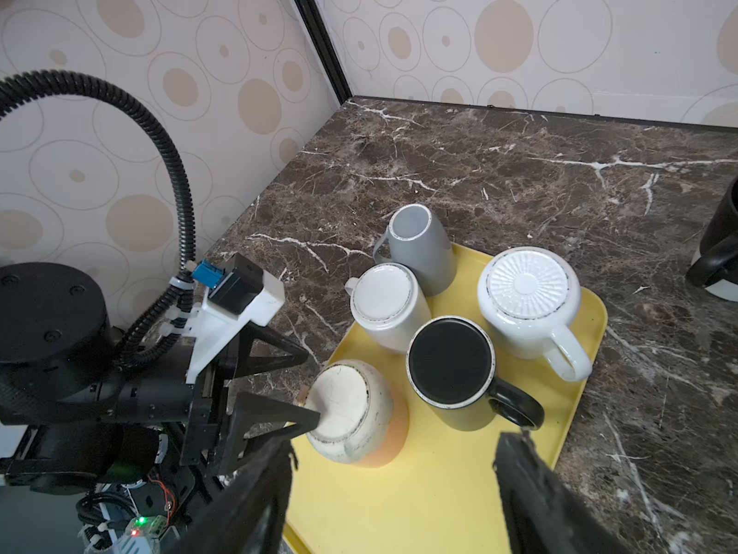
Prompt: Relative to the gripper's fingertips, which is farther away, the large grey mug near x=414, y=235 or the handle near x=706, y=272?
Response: the handle

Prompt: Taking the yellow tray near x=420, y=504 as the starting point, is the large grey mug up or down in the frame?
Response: up

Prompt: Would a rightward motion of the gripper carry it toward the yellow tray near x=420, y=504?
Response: yes

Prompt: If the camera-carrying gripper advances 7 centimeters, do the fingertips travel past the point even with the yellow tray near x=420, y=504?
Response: no

